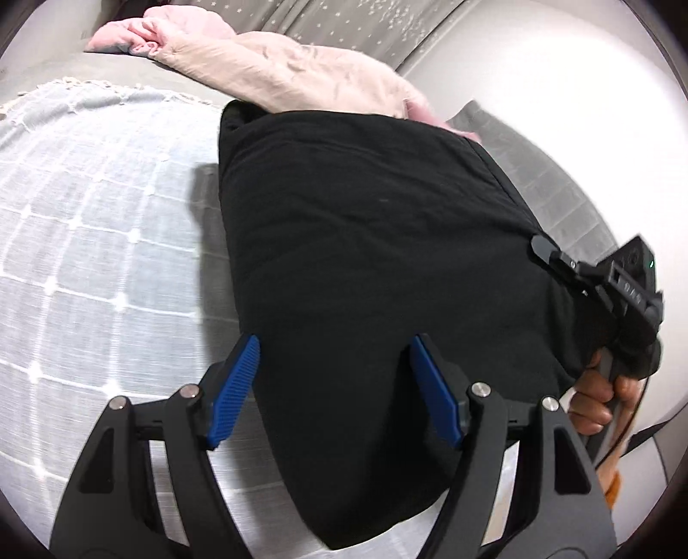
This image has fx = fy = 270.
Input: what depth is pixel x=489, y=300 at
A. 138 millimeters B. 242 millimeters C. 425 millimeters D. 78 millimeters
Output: A. 138 millimeters
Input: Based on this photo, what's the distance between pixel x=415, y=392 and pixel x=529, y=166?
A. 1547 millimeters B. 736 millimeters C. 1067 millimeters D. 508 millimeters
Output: A. 1547 millimeters
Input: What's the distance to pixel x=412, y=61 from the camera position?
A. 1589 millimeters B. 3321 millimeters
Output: A. 1589 millimeters
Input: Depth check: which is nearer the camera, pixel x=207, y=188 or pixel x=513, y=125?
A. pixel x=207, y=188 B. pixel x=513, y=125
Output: A. pixel x=207, y=188
